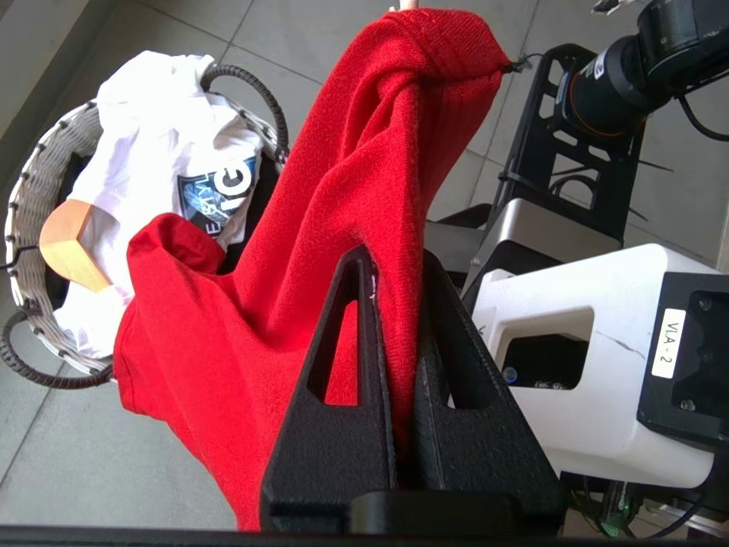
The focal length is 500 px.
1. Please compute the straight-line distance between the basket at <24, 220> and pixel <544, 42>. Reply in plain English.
About 1.178 meters apart.
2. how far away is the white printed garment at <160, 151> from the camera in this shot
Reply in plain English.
Maybe 0.611 meters.
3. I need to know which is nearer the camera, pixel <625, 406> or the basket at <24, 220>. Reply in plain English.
Pixel <625, 406> is closest.
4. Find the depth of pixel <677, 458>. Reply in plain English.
Estimated at 0.282 meters.
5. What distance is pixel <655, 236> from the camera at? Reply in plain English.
The depth is 1.227 meters.
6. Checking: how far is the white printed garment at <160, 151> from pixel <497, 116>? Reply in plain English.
Looks like 0.810 meters.
